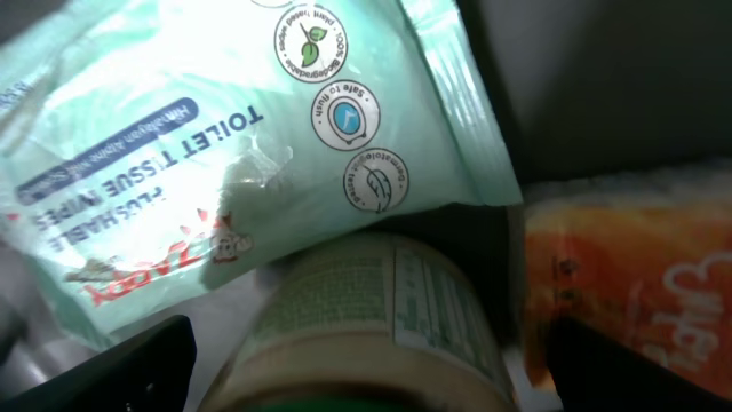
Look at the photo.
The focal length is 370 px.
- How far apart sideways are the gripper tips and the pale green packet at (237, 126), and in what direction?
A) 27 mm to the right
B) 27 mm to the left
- B
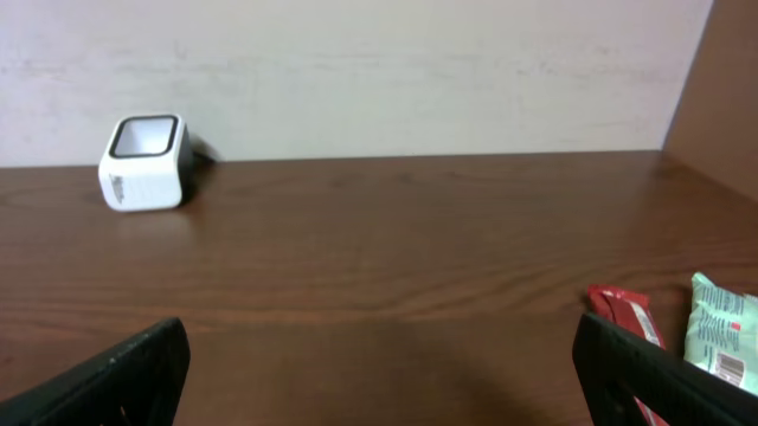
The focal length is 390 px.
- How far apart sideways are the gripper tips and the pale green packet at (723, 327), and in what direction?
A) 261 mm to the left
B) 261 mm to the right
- B
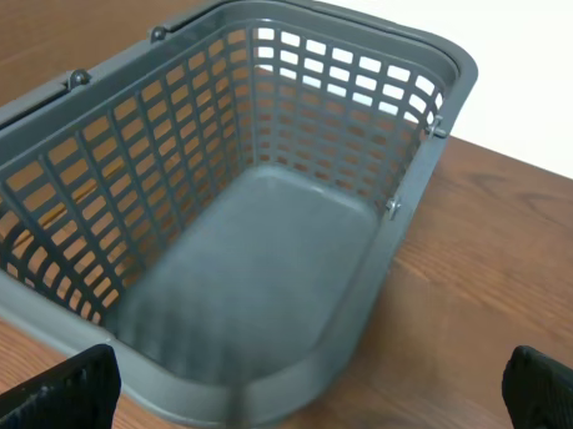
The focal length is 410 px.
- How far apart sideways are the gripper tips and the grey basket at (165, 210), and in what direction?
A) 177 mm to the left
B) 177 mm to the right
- A
